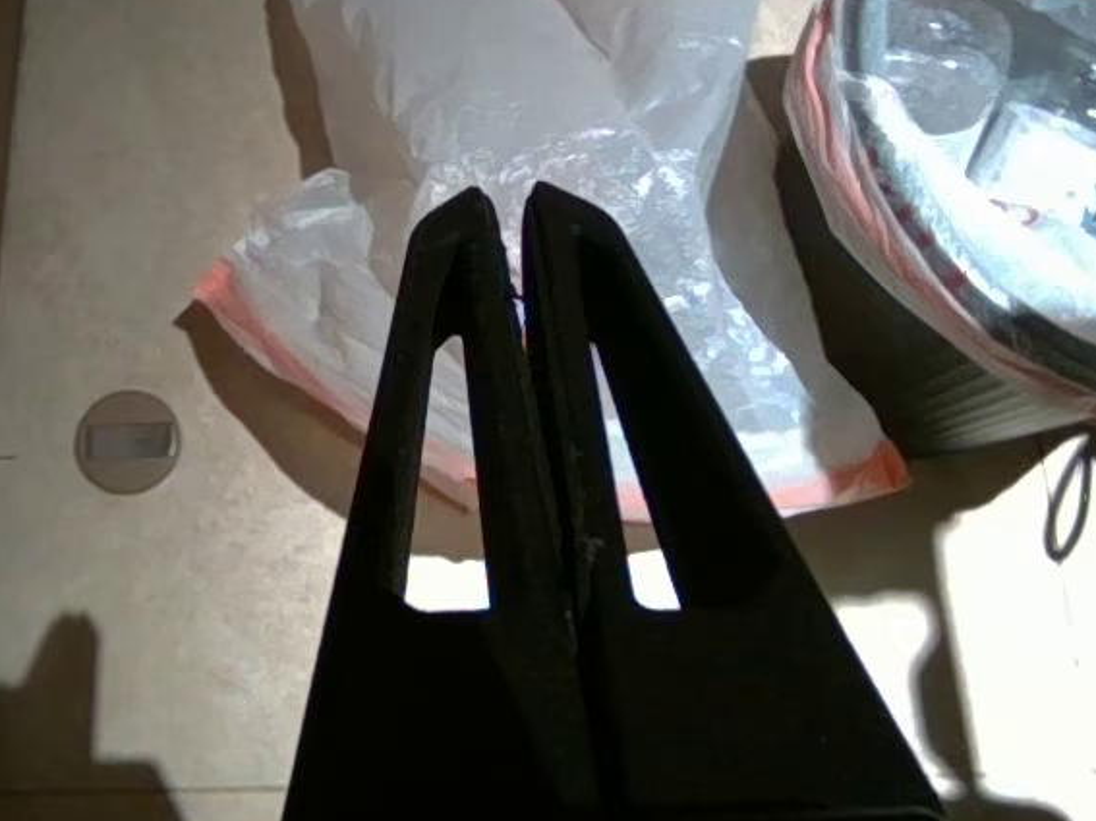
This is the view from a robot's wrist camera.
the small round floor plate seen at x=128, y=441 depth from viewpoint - 76.4 cm
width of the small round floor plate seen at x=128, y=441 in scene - 6.1 cm
